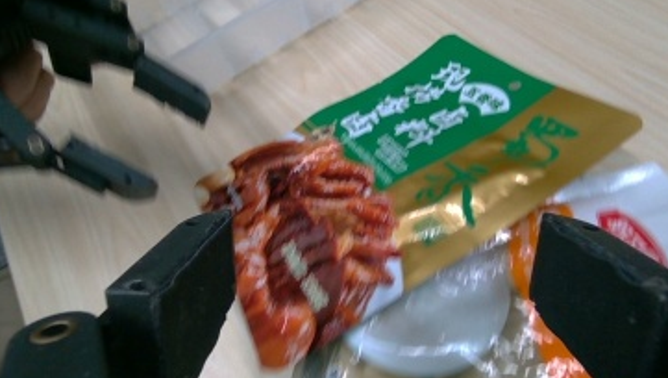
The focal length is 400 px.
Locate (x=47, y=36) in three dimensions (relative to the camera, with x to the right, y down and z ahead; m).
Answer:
(-0.135, -0.072, 0.193)

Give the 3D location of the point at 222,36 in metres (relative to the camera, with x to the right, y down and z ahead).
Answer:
(-0.078, -0.108, 0.289)

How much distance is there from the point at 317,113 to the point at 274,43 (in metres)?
0.078

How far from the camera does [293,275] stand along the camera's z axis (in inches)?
8.11

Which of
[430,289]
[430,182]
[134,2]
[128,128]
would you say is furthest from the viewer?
[134,2]

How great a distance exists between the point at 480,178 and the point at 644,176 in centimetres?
9.5

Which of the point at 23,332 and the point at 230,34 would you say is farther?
the point at 230,34

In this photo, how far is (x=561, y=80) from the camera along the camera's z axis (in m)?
0.286

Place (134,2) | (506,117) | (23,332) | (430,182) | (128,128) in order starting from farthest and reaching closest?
(134,2) → (128,128) → (506,117) → (430,182) → (23,332)

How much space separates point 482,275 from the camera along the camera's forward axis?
0.634 feet

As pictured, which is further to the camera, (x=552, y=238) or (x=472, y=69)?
(x=472, y=69)

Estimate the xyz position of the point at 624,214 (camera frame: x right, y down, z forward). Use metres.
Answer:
(0.155, 0.013, 0.209)

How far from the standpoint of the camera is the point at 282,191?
0.247 m

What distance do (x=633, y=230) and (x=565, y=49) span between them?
16.3 centimetres

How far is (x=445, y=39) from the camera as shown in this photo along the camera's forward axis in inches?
12.28

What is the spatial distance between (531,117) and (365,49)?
0.494 ft

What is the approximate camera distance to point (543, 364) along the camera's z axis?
0.523 ft

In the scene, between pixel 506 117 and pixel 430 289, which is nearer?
pixel 430 289

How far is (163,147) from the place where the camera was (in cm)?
30.7

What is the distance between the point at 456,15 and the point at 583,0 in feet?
0.335

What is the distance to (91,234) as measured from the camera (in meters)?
0.276

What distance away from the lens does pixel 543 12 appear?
1.067 feet

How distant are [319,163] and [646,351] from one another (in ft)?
0.686
